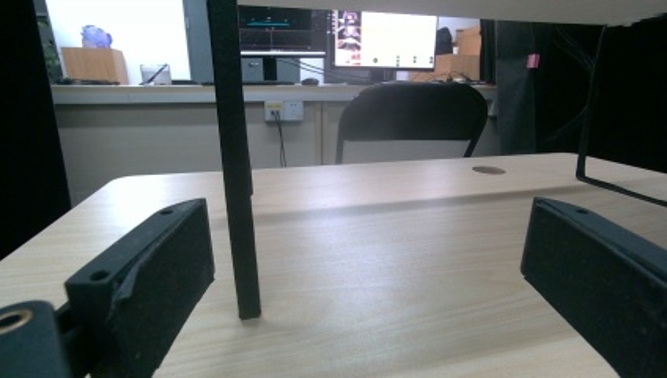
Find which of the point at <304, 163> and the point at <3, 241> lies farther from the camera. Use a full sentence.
Looking at the point at <304, 163> and the point at <3, 241>, the one further back is the point at <304, 163>.

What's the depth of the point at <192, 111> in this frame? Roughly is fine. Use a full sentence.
The depth at the point at <192, 111> is 1.4m.

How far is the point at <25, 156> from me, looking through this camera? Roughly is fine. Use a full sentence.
The z-distance from the camera to the point at <25, 156> is 1.0m.

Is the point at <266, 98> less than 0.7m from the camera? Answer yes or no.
No.

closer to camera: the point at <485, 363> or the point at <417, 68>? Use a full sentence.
Comparing the point at <485, 363> and the point at <417, 68>, the smaller distance from the camera belongs to the point at <485, 363>.

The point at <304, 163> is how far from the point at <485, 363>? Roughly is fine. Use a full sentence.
The distance separating the point at <485, 363> and the point at <304, 163> is roughly 1.5m.

